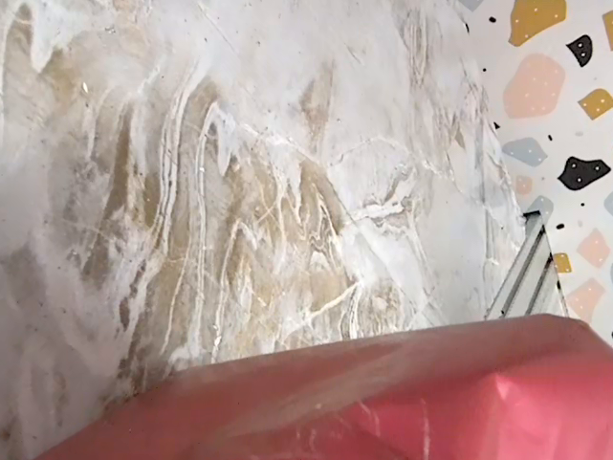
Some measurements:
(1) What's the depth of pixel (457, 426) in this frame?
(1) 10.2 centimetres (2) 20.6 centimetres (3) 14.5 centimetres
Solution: 1
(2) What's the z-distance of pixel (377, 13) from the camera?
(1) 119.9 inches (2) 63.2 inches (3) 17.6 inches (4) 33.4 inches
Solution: 3
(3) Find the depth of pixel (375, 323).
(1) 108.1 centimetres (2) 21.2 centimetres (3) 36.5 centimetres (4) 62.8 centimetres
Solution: 3
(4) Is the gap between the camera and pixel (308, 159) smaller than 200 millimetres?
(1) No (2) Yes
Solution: 1
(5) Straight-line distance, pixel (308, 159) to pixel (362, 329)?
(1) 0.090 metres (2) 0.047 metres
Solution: 1
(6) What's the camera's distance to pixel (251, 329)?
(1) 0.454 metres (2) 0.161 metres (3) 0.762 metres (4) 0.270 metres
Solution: 4
